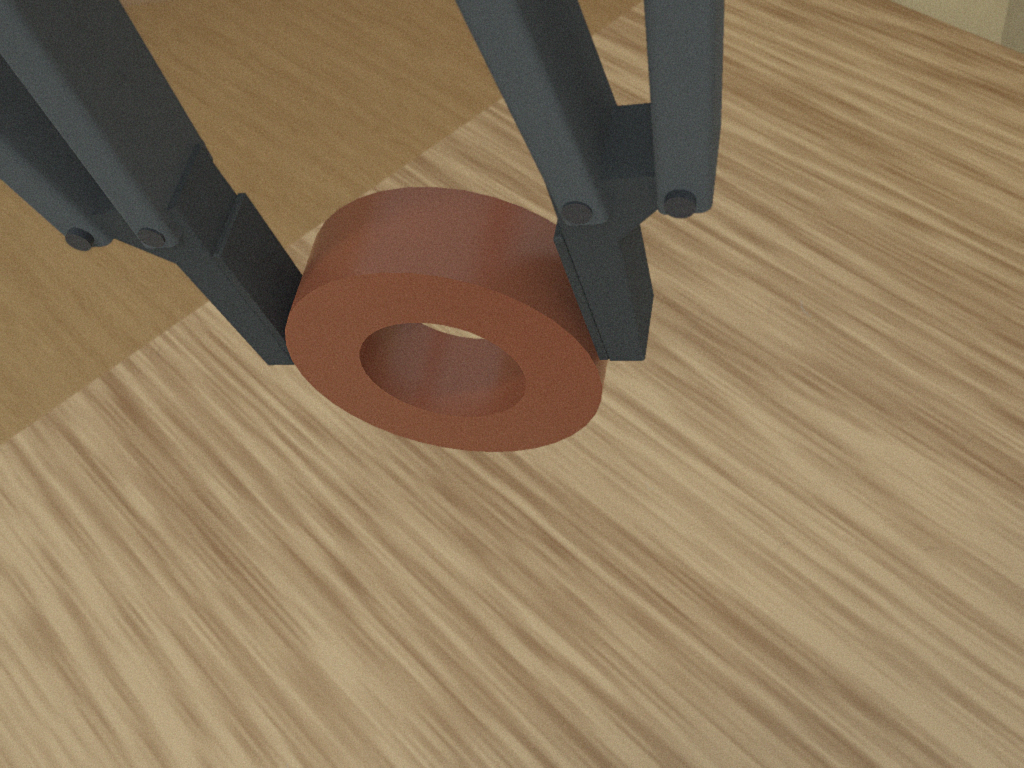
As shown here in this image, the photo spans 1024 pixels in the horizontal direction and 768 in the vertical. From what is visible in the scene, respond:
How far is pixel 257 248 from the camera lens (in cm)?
20.3

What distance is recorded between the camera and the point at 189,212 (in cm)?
18.7

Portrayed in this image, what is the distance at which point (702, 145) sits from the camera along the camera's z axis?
147 millimetres

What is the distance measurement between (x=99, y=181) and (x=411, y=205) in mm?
51

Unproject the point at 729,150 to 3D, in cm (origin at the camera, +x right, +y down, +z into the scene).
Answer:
(11.6, -12.4, 58.8)

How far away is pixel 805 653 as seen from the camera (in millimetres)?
412

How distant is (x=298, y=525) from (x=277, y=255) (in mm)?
282

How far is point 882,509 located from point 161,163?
1.136ft

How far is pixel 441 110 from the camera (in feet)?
7.01

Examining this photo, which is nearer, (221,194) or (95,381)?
(221,194)

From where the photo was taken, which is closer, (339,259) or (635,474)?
(339,259)

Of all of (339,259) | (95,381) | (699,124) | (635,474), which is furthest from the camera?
(95,381)

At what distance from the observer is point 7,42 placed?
0.499 feet

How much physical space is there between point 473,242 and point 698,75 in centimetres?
6.0

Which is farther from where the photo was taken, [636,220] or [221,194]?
[221,194]

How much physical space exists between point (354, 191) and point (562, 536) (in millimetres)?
1650

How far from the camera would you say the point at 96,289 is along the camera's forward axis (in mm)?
1946

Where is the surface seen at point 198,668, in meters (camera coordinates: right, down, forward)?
(-0.124, 0.113, 0.439)

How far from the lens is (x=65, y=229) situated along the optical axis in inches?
7.47

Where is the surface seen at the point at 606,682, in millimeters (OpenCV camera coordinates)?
(35, 112, 415)

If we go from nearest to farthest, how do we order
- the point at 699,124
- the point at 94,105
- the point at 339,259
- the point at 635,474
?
the point at 699,124
the point at 94,105
the point at 339,259
the point at 635,474

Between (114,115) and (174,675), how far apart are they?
32.0cm

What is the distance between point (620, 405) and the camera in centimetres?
49.3
